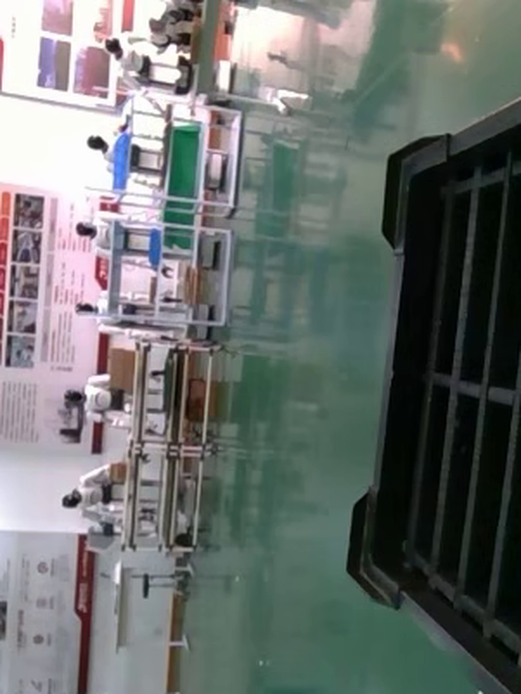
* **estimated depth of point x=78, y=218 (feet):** 21.2
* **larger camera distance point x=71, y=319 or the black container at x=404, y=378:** point x=71, y=319
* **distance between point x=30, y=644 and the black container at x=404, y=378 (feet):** 22.7
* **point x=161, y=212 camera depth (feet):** 18.6
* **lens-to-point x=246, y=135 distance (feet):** 19.3
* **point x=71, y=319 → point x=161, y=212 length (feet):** 4.9
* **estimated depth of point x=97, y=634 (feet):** 21.3
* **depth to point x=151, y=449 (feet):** 20.1
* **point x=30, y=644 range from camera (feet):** 20.9
